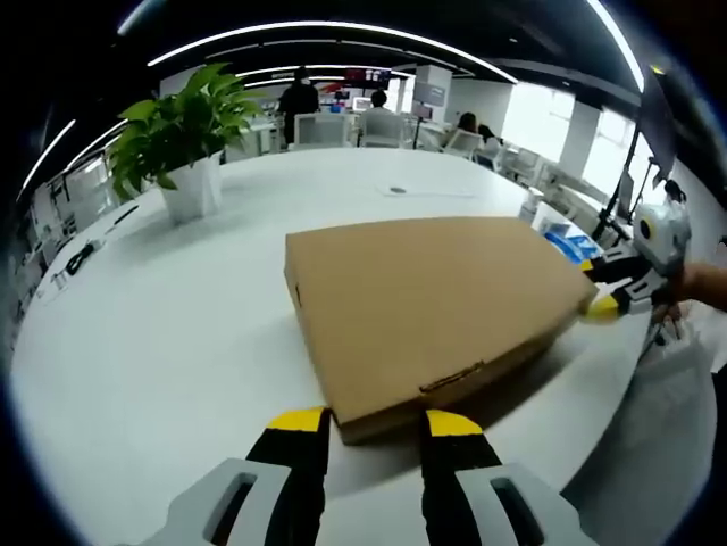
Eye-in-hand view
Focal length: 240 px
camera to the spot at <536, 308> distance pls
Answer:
0.149 m.
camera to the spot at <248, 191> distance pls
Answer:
0.474 m.
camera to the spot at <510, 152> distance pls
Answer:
3.250 m.
